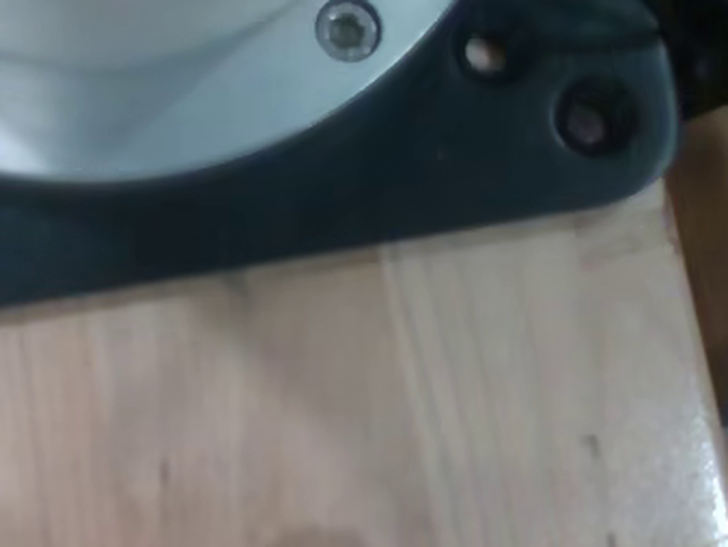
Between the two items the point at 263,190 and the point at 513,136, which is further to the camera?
the point at 513,136

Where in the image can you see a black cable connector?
(726, 16)

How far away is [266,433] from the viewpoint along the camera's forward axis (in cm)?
18.1

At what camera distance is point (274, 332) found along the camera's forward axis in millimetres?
183

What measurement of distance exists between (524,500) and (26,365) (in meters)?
0.071

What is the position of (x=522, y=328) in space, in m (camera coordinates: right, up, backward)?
(0.022, -0.008, -0.189)

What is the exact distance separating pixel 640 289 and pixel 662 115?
25 millimetres

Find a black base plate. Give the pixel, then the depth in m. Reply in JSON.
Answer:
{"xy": [225, 207], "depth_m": 0.163}

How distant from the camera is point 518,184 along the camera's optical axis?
0.610 ft

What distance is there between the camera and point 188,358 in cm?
18.0

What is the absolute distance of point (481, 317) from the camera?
0.188 meters

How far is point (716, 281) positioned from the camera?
1.010 meters

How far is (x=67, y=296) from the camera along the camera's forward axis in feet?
0.568

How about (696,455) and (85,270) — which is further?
(696,455)

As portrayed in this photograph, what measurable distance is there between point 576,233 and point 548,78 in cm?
2.2

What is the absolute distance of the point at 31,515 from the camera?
174mm

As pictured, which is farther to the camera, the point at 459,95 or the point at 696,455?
the point at 696,455

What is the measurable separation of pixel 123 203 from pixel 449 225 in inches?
1.86

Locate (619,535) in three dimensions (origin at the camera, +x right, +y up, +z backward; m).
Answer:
(0.035, -0.037, -0.188)
